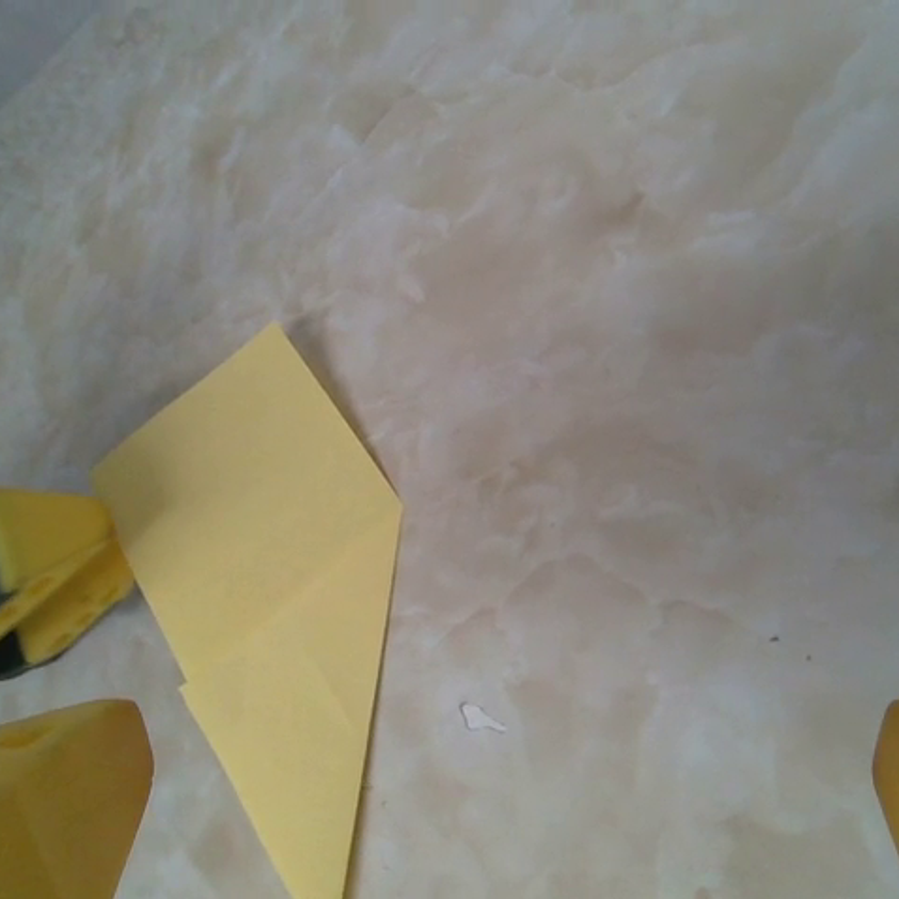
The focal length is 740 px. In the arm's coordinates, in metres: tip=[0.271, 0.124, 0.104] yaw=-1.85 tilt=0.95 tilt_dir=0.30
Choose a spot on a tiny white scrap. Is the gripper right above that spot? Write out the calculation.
Tiny white scrap: pixel (484, 717)
Where the gripper would land: (766, 715)
Offset right in the image ≈ -0.080 m
Offset up in the image ≈ -0.001 m
Image right, in the arm's axes = (cos(yaw), sin(yaw)) = (cos(-1.85), sin(-1.85)) = (-0.276, -0.961)
Image up, in the arm's axes = (-sin(yaw), cos(yaw)) = (0.961, -0.276)
Move = offset right × image right + offset up × image up = -0.080 × (-0.276, -0.961) + (-0.001) × (0.961, -0.276) = (0.021, 0.077) m
Goal = tip + move = (0.271, 0.124) + (0.021, 0.077) = (0.292, 0.201) m
Distance to move = √(0.021² + 0.077²) = 0.080 m
Lined up (within 0.02 m)? 0.080 ≥ 0.02, so no
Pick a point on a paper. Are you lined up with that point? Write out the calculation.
Paper: pixel (275, 585)
Where the gripper would land: (766, 715)
Offset right in the image ≈ -0.163 m
Offset up in the image ≈ 0.041 m
Image right, in the arm's axes = (cos(yaw), sin(yaw)) = (cos(-1.85), sin(-1.85)) = (-0.276, -0.961)
Image up, in the arm's axes = (-sin(yaw), cos(yaw)) = (0.961, -0.276)
Move = offset right × image right + offset up × image up = -0.163 × (-0.276, -0.961) + 0.041 × (0.961, -0.276) = (0.084, 0.145) m
Goal = tip + move = (0.271, 0.124) + (0.084, 0.145) = (0.355, 0.269) m
Distance to move = √(0.084² + 0.145²) = 0.168 m
Lined up (within 0.02 m)? 0.168 ≥ 0.02, so no
